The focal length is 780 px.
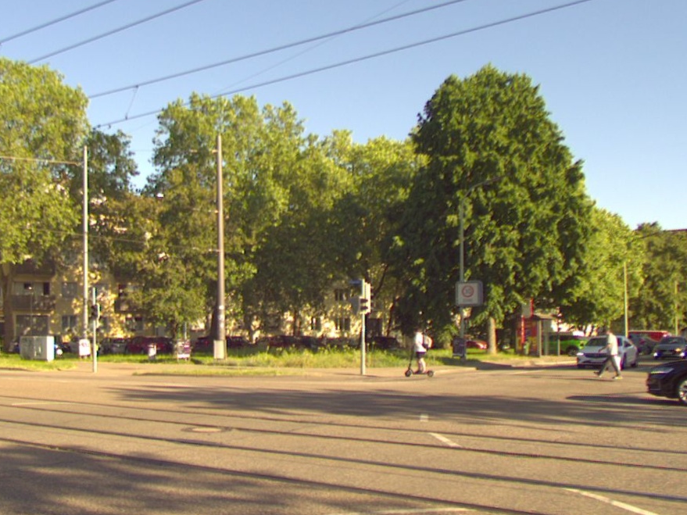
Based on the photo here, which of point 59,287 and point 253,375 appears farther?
point 59,287

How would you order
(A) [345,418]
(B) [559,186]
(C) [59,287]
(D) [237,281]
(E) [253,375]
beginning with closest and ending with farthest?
(A) [345,418]
(E) [253,375]
(B) [559,186]
(D) [237,281]
(C) [59,287]

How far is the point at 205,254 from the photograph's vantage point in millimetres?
42284

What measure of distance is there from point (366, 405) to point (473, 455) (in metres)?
7.04

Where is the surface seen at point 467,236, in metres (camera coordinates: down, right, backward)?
(-1.06, 6.50, -44.75)

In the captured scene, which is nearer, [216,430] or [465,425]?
[216,430]

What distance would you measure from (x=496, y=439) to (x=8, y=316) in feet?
178

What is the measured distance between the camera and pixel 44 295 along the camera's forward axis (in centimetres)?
6521

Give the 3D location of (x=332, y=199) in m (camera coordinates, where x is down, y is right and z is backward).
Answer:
(-4.12, -0.97, -59.08)

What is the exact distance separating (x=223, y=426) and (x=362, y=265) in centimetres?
4768

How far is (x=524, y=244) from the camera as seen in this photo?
1880 inches

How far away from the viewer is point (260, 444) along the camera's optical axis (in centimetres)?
993

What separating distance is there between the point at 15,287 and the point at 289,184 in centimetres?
2786

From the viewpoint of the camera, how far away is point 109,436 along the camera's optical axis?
414 inches

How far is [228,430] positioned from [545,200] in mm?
36891

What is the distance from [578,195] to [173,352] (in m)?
24.6

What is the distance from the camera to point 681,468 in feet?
28.4

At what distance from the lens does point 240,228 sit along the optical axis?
57.7 m

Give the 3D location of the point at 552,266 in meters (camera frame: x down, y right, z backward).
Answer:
(0.61, 11.03, -45.36)

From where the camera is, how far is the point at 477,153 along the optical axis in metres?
45.6

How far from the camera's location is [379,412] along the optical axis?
1467 cm

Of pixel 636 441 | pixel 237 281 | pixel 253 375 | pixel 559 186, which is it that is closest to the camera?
pixel 636 441
